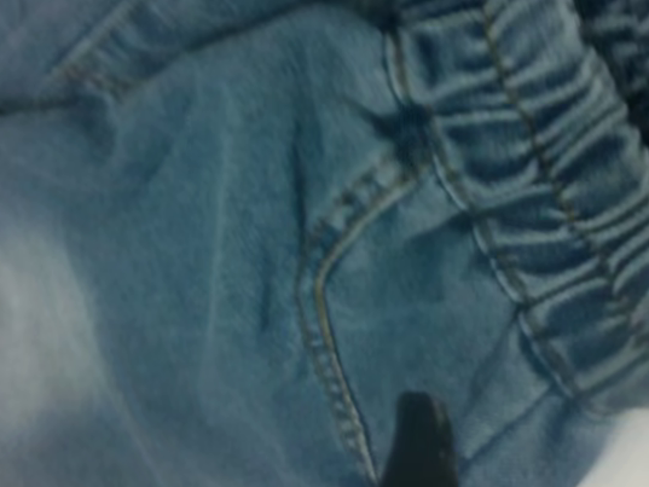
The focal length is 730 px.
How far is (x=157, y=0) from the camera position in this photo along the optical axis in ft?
0.781

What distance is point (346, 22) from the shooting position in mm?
187

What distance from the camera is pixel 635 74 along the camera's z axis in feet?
0.519

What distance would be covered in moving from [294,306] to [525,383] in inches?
2.90

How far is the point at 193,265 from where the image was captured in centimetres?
26.5

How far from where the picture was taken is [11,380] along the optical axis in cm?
39.1

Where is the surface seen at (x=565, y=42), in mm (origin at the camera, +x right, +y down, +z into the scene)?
(51, -42, 155)

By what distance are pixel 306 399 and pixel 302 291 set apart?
4.0cm

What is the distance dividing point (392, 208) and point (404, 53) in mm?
39

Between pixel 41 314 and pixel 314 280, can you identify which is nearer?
pixel 314 280

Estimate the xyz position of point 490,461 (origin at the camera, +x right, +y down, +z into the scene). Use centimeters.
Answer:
(4.4, 5.8, 19.5)

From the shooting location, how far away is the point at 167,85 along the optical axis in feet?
0.808

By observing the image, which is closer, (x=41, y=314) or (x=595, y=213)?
(x=595, y=213)

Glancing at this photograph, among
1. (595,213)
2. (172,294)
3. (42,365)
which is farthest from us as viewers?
(42,365)

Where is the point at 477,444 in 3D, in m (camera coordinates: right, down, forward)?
(0.041, 0.054, 0.196)

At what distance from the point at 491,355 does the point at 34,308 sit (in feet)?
0.840

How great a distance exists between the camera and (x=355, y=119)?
0.617 feet

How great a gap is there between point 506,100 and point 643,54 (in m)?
0.029

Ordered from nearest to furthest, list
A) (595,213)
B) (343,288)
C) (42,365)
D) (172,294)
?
(595,213)
(343,288)
(172,294)
(42,365)

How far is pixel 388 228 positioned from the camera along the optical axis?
0.192 m

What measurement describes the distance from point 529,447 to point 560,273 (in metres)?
0.050

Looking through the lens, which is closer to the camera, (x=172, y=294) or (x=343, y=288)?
(x=343, y=288)

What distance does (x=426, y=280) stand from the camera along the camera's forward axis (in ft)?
0.630
